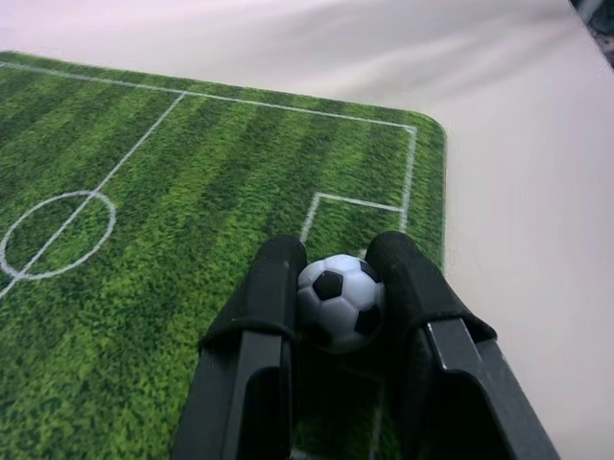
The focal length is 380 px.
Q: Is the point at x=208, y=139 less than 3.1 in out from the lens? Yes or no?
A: no
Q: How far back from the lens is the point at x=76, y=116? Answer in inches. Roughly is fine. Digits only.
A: 6
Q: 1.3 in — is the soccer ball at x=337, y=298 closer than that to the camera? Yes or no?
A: no
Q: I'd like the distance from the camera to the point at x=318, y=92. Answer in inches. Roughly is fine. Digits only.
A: 7
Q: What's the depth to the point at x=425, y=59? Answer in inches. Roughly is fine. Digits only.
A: 8
